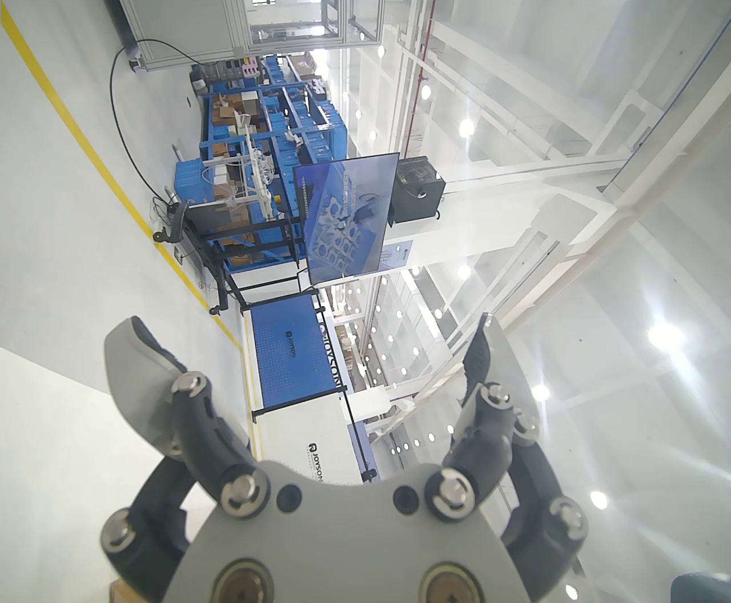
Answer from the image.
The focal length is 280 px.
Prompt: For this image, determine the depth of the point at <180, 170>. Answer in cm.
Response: About 239.7 centimeters.

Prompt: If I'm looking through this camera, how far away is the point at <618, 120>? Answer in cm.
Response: About 302.0 centimeters.

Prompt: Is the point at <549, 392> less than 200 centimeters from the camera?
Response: no

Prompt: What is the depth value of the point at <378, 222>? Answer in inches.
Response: That's 99.4 inches.

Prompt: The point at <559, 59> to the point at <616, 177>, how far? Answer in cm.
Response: Around 168.6 centimeters, point to point.

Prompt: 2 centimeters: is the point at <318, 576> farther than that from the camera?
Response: yes

